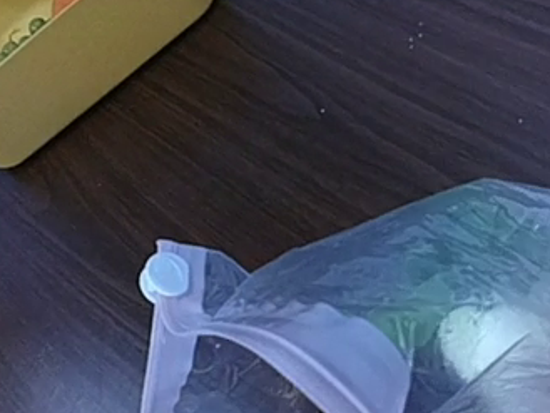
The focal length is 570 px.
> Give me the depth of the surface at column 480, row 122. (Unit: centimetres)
38.7 cm
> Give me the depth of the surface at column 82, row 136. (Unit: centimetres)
49.5 cm
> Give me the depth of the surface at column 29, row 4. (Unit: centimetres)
56.7 cm
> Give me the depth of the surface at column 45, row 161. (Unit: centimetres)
50.0 cm
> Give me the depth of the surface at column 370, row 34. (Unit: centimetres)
44.2 cm
